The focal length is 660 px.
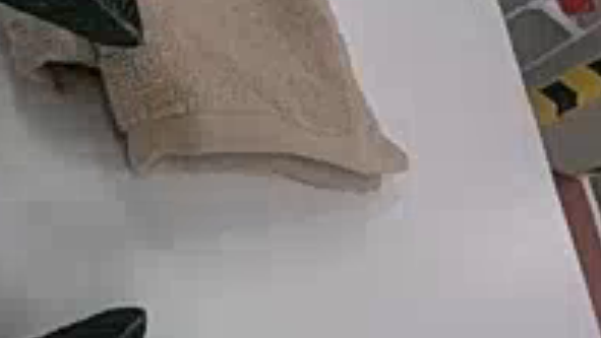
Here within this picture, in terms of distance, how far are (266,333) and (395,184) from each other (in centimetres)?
13.3

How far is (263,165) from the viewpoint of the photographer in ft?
0.968

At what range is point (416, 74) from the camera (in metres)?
0.434

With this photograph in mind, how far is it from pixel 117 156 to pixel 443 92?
262 millimetres

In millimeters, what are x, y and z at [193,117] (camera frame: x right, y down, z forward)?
(-34, -17, 222)

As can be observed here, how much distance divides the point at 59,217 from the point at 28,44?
0.185 ft

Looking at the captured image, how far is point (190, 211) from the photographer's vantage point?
26.1 centimetres

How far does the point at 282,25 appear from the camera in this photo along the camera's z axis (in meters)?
0.302

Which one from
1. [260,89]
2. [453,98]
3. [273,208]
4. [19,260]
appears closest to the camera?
[19,260]

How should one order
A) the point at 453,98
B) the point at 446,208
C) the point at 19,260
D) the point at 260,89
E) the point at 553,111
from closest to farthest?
the point at 19,260, the point at 260,89, the point at 446,208, the point at 453,98, the point at 553,111

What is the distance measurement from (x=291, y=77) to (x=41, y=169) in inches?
4.10

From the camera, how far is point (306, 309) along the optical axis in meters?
0.281

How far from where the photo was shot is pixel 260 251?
0.277 m

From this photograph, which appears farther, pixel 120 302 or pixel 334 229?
pixel 334 229

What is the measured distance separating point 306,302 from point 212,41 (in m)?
0.114

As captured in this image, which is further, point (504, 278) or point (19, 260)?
point (504, 278)

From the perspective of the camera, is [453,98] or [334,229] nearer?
[334,229]

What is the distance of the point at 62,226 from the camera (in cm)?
22.4

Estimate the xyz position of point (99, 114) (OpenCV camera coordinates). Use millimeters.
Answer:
(-72, -20, 252)

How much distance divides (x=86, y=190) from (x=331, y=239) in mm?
116

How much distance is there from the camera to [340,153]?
280mm

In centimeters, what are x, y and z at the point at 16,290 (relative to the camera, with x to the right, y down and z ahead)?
(-8.2, 3.6, 20.6)

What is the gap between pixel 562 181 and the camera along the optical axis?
2800mm
